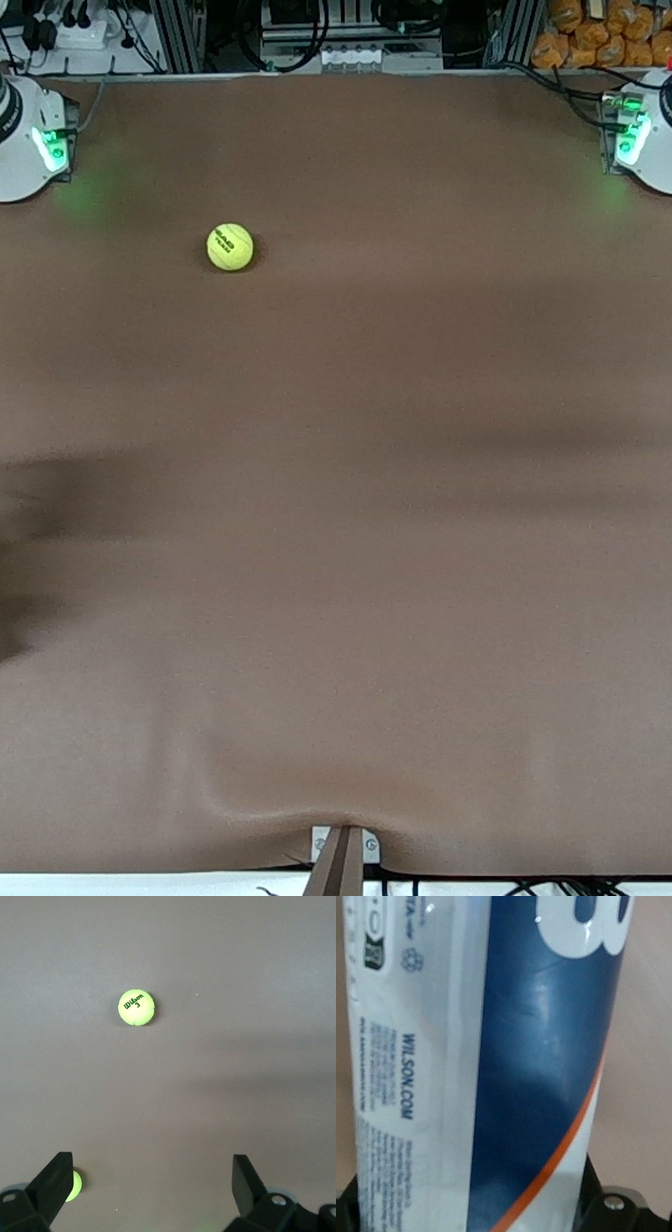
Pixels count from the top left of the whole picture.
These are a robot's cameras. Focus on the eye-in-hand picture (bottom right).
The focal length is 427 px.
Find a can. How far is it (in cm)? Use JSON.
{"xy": [494, 993], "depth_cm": 8.2}
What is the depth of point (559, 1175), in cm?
10.2
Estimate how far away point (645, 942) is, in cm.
18.4
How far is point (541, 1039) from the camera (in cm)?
8.8
